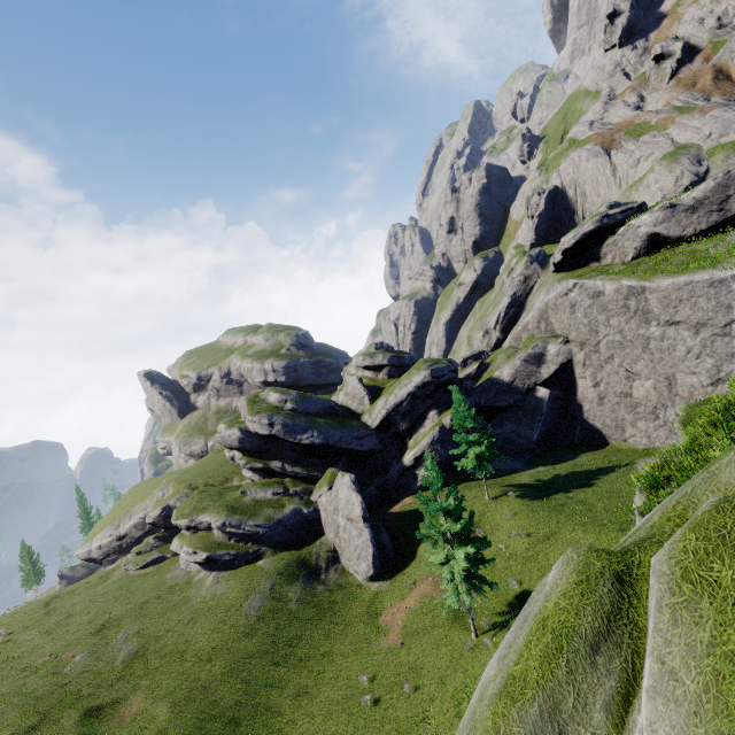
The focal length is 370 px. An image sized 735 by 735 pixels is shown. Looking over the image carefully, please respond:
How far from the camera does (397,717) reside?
755 inches

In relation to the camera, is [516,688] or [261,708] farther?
[261,708]

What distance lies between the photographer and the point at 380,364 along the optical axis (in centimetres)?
4906

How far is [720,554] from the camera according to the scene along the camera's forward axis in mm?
3146

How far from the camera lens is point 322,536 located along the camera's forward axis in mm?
36375

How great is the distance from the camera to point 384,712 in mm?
19703

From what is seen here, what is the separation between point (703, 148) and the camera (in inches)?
1785

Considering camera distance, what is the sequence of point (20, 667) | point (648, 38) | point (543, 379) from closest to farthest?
point (20, 667) < point (543, 379) < point (648, 38)

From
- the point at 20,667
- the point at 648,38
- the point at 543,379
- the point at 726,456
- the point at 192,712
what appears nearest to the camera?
the point at 726,456

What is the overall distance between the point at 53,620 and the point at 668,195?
7808cm

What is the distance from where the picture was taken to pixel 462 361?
159ft

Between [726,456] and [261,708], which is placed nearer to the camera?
[726,456]

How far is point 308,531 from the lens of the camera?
123ft

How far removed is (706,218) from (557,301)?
13.9 meters

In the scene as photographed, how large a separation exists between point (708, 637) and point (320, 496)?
123 feet

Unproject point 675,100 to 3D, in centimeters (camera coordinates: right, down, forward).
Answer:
(4680, -4053, 5578)

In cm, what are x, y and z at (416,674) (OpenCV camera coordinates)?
(281, 1766, 2112)

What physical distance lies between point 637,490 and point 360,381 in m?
32.9

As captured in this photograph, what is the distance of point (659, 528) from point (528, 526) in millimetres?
26339

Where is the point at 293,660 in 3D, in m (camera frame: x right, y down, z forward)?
(-5.07, 20.07, 25.14)

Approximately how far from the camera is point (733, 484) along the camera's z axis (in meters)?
4.43

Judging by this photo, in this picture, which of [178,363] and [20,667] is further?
[178,363]

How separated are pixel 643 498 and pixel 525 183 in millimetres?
81332
